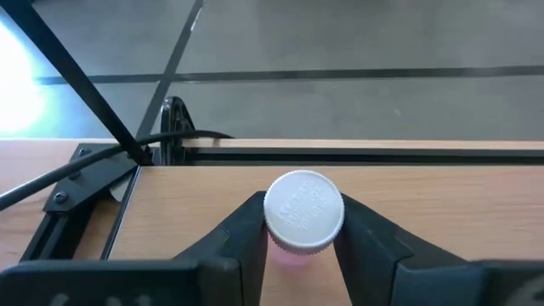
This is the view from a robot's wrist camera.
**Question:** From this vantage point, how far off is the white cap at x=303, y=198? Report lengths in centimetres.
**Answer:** 9.0

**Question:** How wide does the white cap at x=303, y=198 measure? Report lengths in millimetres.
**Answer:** 25

